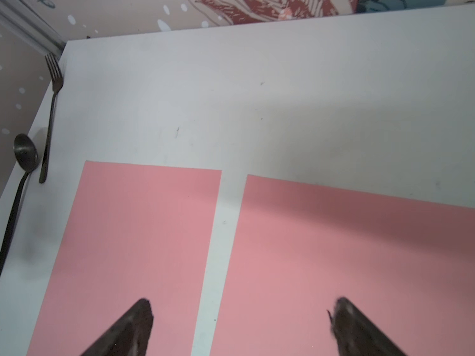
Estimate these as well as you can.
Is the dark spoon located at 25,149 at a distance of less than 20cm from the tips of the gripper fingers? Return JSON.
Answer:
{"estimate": false}
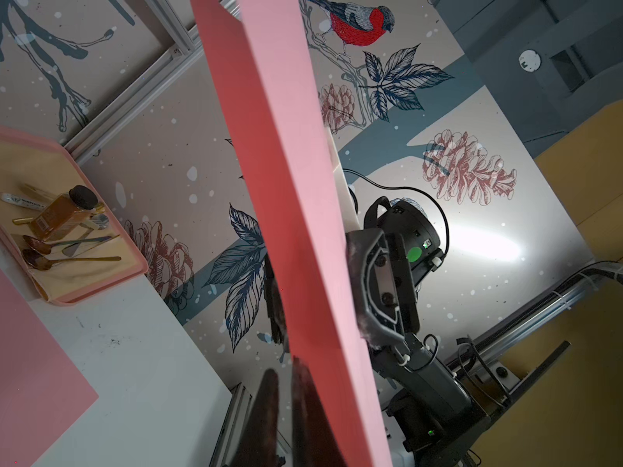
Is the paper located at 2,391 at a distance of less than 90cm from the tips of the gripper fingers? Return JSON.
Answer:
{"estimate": true}
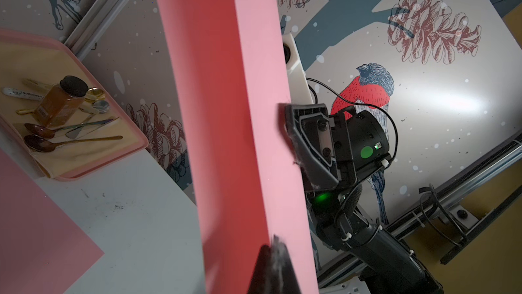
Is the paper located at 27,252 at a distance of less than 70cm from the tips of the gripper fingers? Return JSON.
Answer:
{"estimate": true}
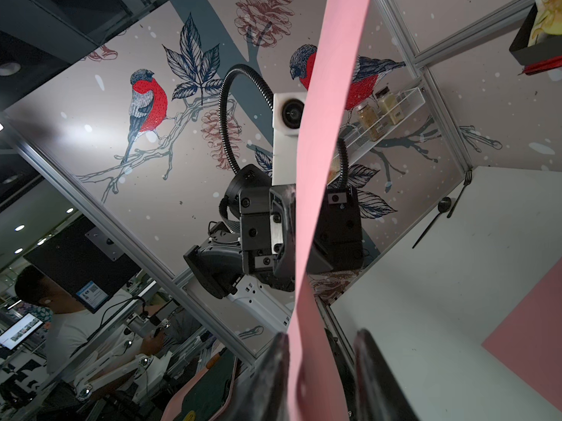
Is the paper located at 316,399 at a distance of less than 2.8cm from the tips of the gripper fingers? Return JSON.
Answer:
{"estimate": true}
